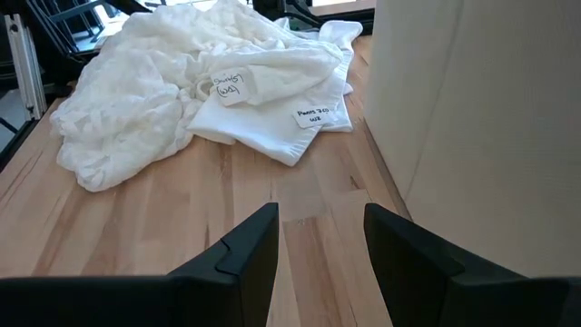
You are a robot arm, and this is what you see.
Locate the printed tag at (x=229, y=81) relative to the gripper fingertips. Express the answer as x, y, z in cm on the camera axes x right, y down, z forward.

(-8.8, -11.8, 24.2)

